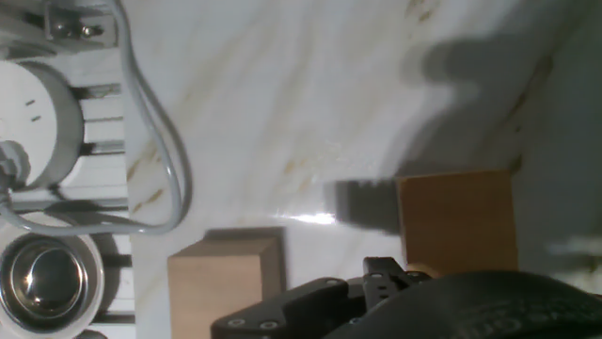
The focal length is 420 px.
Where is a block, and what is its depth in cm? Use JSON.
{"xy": [224, 272], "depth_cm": 26.3}
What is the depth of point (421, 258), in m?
0.24
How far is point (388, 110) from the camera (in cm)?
30.2
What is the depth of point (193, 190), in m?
0.33
